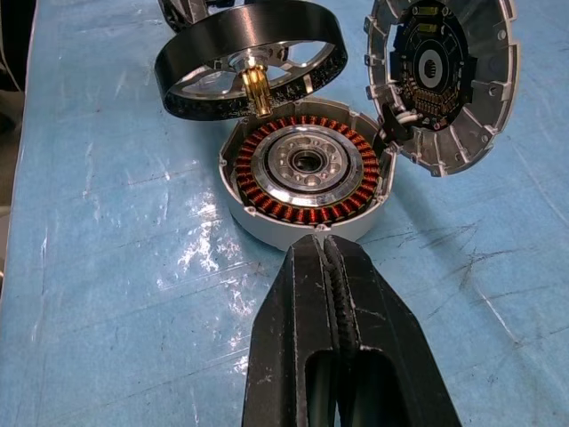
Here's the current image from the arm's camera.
How far does the point at x=121, y=317 lie from the point of view of this shot?
It's roughly 174 mm from the lens.
How far from the camera would you say the point at x=66, y=99 is?
269 mm or so.
Find the distance between the point at x=428, y=120 and the camera.
Its depth is about 161 mm.
which one closer to camera, the point at x=452, y=52 or the point at x=137, y=255?
The point at x=452, y=52 is nearer the lens.
What's the distance from my viewpoint to the motor housing at x=306, y=173?
182 mm or so.
Guess how far the point at x=176, y=309 is from the lens.
177 mm from the camera.
What's the z-distance of the point at x=300, y=14 from the camera?
Roughly 125 mm.
Between the motor housing at x=306, y=173 and the point at x=428, y=120, how far is it?
Just about 63 mm.
